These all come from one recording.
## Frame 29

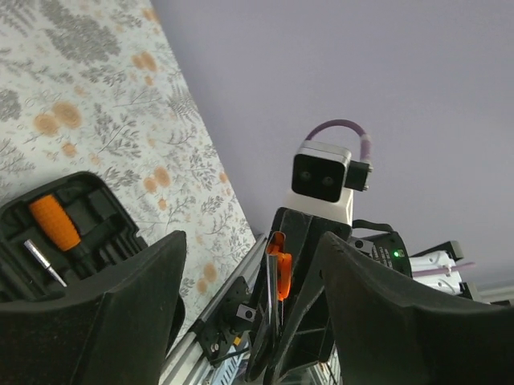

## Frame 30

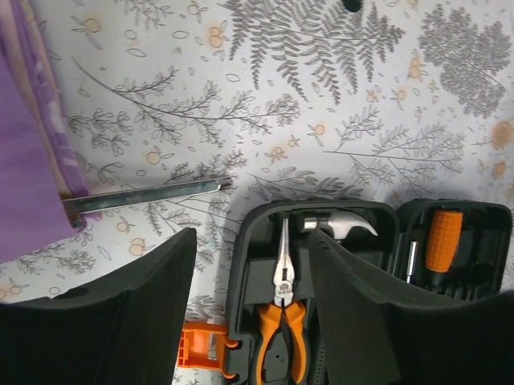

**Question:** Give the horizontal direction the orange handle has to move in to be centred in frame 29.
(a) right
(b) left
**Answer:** a

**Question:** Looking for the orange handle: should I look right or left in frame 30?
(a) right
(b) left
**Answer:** a

